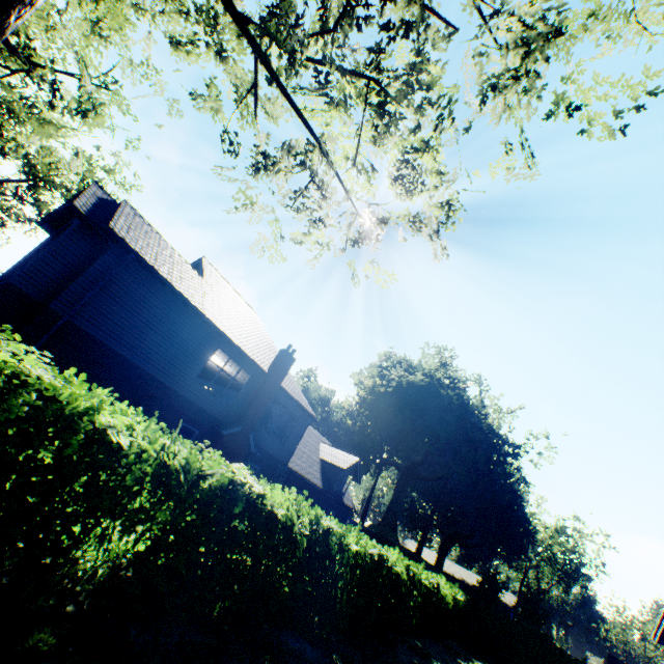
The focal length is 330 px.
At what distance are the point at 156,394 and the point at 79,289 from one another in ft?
16.8

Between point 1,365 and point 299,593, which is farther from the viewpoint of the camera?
point 299,593

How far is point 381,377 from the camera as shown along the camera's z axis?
195 feet

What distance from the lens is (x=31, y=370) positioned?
3.73m

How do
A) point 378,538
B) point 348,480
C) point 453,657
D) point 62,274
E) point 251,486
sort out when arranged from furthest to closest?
point 378,538 → point 348,480 → point 453,657 → point 62,274 → point 251,486

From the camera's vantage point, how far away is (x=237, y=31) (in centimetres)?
512

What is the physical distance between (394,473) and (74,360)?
58.6 metres

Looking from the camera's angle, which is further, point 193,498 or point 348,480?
point 348,480

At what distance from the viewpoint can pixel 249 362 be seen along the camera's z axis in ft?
59.3

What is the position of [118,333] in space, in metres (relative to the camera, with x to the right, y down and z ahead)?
(-8.41, 0.06, 13.10)

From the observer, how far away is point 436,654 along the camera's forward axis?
13.1m

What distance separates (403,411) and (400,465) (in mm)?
12893

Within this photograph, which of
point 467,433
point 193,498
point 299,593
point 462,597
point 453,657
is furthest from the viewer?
point 467,433

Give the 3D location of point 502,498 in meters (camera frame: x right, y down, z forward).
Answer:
(27.12, 26.46, 52.75)

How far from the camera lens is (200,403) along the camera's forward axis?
16125mm

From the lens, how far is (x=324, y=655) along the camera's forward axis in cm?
774

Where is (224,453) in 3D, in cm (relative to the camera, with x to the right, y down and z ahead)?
(-542, 616, 1677)

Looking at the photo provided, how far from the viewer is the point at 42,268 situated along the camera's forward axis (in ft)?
37.9

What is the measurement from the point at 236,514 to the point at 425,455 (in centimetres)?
5013

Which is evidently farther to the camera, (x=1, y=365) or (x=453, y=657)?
(x=453, y=657)

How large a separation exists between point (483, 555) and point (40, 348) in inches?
2936

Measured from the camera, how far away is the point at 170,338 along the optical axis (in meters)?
14.7

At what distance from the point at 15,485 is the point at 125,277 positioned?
1101 cm
